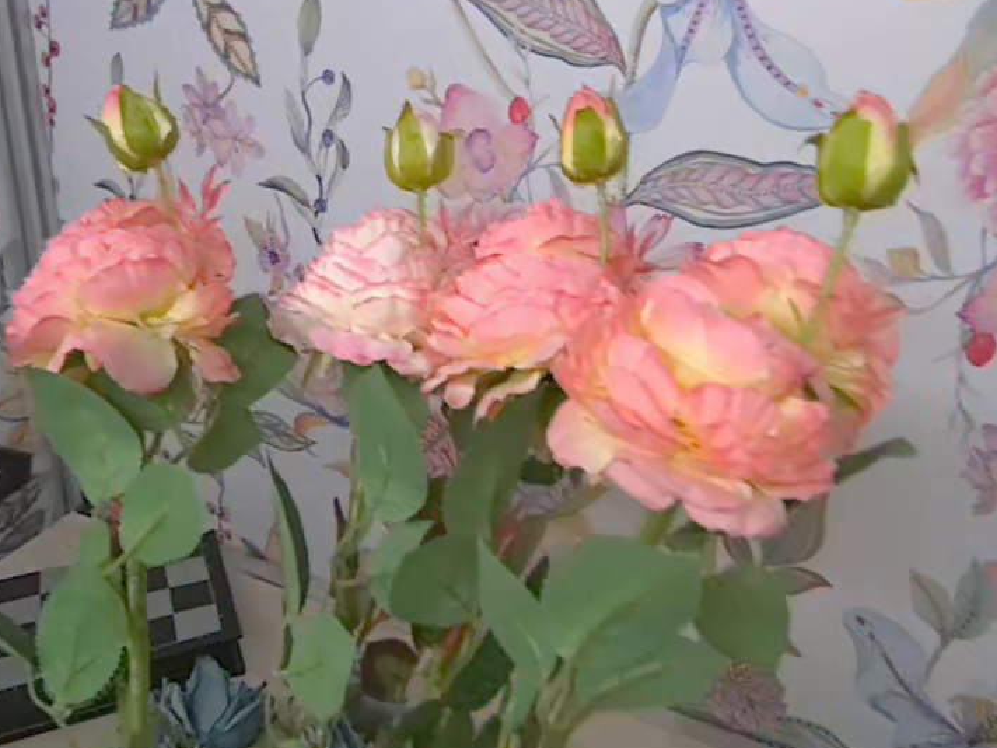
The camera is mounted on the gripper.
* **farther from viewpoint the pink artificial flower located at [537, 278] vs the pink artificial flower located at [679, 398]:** the pink artificial flower located at [537, 278]
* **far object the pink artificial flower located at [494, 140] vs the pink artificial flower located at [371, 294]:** the pink artificial flower located at [494, 140]
